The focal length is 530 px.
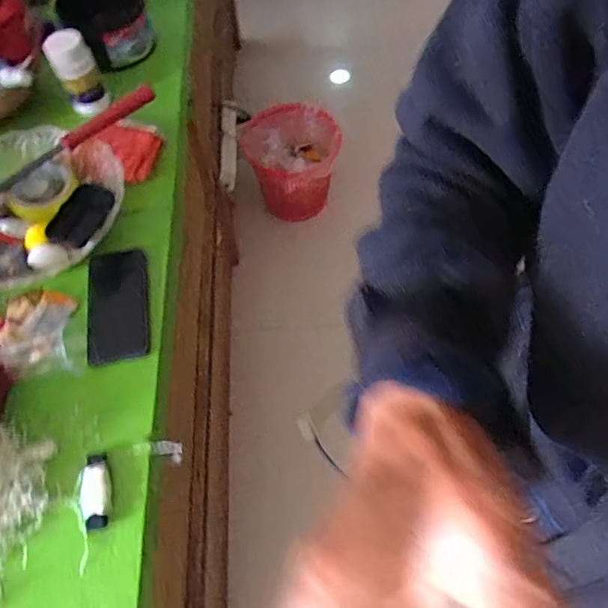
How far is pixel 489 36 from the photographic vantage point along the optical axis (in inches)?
10.33

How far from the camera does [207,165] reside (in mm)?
1180

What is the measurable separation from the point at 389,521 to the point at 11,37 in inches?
41.72

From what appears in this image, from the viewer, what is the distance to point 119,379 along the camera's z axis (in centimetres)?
67.0

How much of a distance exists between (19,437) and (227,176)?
2.920 feet

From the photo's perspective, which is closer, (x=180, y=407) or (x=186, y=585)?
(x=186, y=585)

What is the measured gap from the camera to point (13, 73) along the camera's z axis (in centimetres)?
82.8

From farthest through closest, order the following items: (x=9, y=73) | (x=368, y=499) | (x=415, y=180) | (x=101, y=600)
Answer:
(x=9, y=73) → (x=101, y=600) → (x=415, y=180) → (x=368, y=499)

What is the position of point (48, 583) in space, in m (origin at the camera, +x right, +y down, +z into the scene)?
(-0.265, 0.290, 0.549)

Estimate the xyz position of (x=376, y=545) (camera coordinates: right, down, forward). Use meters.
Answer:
(0.020, 0.068, 0.149)

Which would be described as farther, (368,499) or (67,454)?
(67,454)

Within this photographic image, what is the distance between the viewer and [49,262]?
27.89 inches

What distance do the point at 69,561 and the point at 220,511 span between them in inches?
18.01

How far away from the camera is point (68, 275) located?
0.711 meters

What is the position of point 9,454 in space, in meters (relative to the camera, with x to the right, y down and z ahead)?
(-0.332, 0.169, 0.595)

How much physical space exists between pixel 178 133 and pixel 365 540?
1.019 metres

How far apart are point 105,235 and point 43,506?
13.34 inches

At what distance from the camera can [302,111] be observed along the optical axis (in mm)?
1509

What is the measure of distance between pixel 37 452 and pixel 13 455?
0.95 inches

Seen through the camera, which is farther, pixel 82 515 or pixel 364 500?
pixel 82 515

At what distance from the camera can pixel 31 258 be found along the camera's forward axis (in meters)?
0.715

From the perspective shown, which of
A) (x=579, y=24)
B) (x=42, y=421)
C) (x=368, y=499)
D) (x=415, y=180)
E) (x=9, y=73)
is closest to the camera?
(x=368, y=499)

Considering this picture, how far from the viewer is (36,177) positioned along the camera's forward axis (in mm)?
790
